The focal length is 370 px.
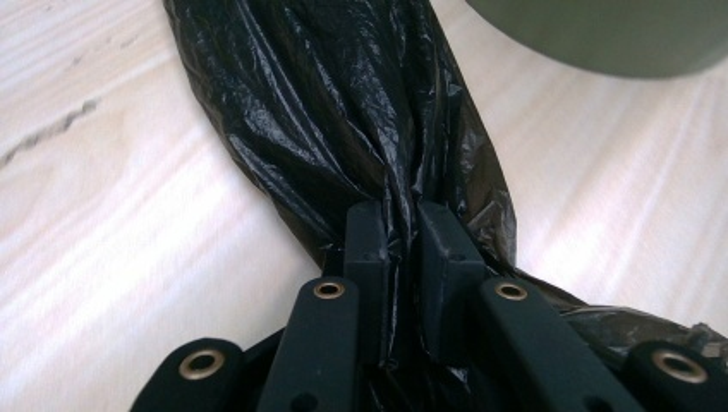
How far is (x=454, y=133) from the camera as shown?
11.7 cm

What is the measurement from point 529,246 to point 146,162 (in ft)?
0.452

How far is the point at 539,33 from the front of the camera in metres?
0.157

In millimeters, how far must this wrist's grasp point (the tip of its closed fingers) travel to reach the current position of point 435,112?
38

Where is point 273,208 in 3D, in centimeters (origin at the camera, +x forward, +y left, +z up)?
(11.9, 2.9, -0.1)

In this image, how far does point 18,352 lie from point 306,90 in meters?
0.113

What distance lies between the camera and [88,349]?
107 millimetres

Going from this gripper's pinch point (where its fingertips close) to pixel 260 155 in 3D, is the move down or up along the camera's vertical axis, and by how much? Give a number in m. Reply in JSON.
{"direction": "up", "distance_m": 0.022}

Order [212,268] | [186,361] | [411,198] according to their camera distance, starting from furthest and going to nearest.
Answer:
[212,268]
[411,198]
[186,361]

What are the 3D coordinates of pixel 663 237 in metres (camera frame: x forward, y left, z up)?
(0.133, -0.107, -0.011)

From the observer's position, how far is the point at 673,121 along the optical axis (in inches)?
6.08

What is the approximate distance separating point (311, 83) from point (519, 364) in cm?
9.5

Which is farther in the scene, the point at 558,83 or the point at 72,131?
the point at 558,83

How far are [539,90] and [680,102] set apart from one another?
2.43 inches

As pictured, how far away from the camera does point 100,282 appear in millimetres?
115

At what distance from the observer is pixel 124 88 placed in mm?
143

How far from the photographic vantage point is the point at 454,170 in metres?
0.110

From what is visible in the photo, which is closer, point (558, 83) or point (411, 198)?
point (411, 198)

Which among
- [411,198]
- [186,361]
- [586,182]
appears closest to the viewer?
[186,361]

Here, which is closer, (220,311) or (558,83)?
(220,311)

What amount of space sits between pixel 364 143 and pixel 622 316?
7.7 cm

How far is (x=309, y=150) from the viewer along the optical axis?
0.107m

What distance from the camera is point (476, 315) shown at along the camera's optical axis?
7.0 centimetres

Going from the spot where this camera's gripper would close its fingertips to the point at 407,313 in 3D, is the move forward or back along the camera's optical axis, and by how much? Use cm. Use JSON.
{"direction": "back", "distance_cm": 2.4}

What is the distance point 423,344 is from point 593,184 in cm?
9.9

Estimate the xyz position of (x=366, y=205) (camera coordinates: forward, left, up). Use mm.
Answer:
(97, -1, 0)

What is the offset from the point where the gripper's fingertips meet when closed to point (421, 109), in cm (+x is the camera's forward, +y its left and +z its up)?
(0.3, -0.8, 3.8)
